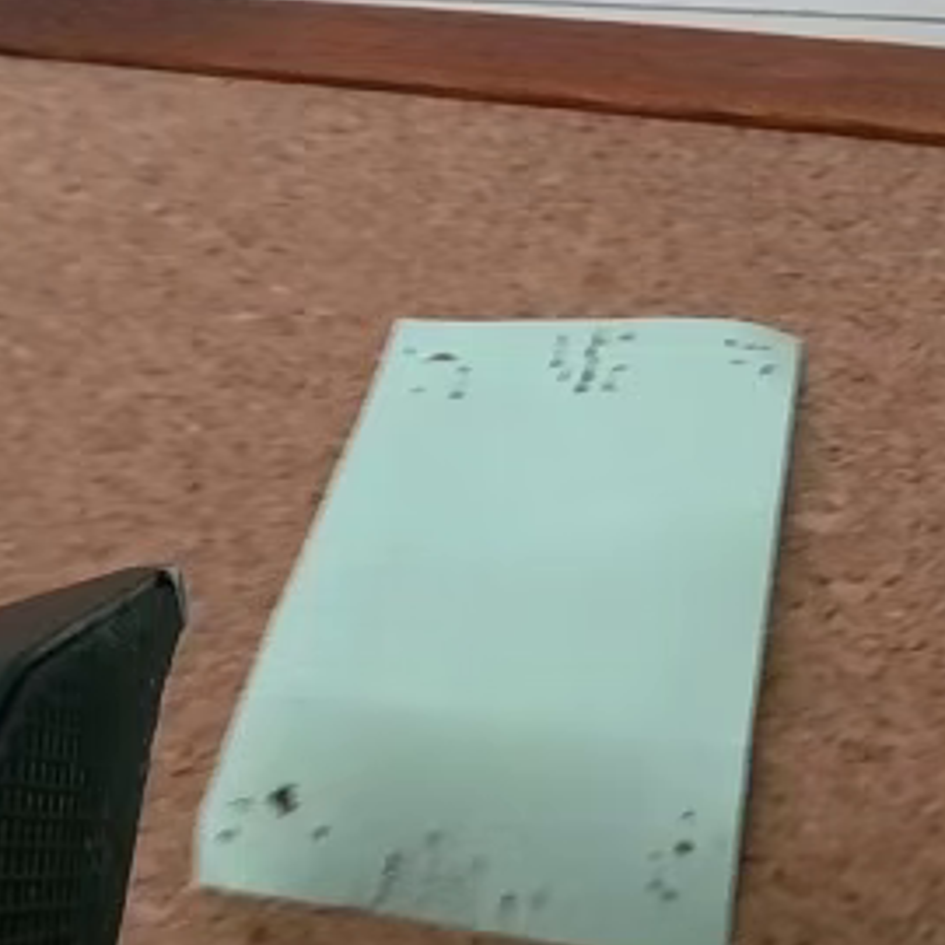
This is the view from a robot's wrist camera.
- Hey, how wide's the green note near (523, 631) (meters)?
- Maybe 0.050 meters.
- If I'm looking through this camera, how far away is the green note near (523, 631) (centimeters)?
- About 13.8 centimeters.
